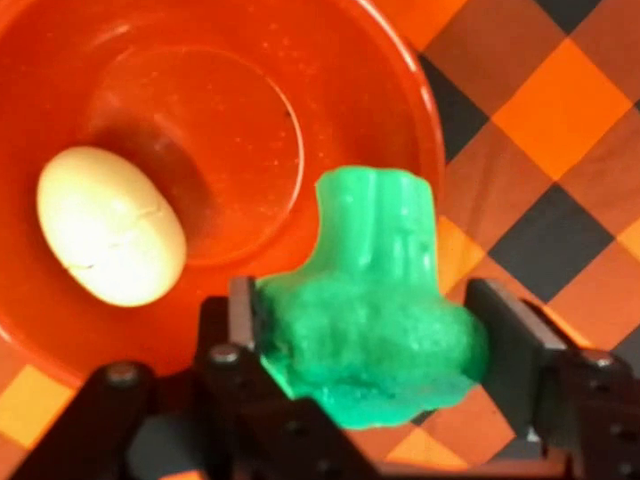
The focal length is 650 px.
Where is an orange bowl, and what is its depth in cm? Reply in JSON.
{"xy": [204, 101], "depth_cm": 25.3}
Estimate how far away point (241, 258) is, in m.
0.275
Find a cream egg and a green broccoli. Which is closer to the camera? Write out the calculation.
Cream egg: pixel (112, 226), depth ≈ 22.8 cm
Green broccoli: pixel (373, 306), depth ≈ 13.6 cm
Compare the depths: 13.6 < 22.8
Closer to the camera: green broccoli
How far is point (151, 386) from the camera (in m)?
0.115
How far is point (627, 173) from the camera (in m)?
0.269
